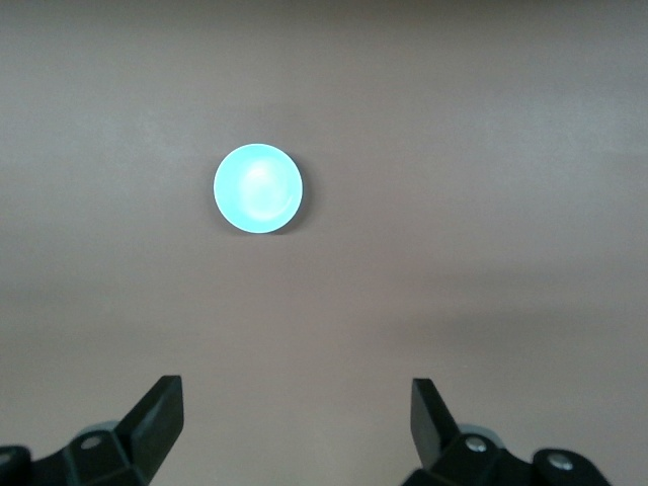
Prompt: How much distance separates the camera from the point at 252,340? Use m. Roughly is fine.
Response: 0.60 m

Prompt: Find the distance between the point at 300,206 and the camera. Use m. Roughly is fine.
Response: 0.57 m

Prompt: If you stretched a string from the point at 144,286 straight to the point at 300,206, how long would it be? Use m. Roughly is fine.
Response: 0.27 m

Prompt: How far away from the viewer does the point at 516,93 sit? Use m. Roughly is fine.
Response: 0.55 m

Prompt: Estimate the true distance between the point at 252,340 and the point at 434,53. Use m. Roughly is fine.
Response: 0.50 m

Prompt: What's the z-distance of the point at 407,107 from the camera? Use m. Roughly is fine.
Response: 0.55 m

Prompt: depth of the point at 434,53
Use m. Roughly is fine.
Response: 0.54 m

